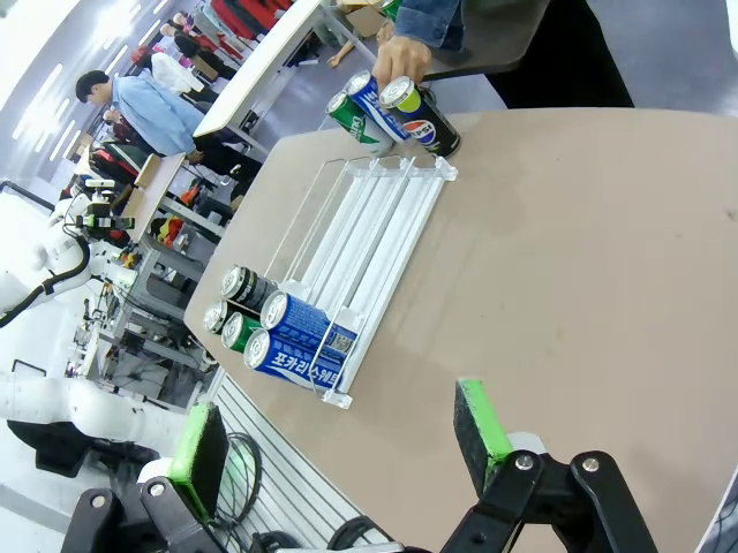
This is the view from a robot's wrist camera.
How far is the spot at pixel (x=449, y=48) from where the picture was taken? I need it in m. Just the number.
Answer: 0.679
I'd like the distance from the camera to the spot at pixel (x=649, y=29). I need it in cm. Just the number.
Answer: 139.6
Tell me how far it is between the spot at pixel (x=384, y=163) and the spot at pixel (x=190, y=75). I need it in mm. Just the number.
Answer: 3907
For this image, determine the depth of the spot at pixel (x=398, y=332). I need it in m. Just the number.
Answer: 0.550
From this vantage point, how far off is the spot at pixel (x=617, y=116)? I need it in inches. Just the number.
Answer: 17.5
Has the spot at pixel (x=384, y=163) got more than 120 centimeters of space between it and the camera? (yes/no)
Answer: No.
